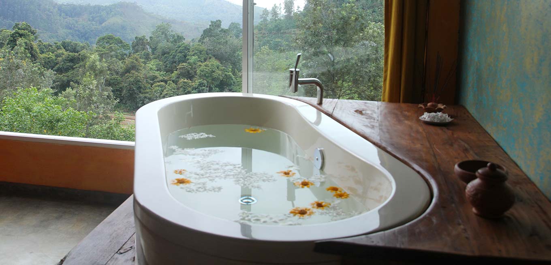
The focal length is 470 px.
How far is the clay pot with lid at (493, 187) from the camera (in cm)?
107.9
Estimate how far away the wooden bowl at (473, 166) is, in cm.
132.7
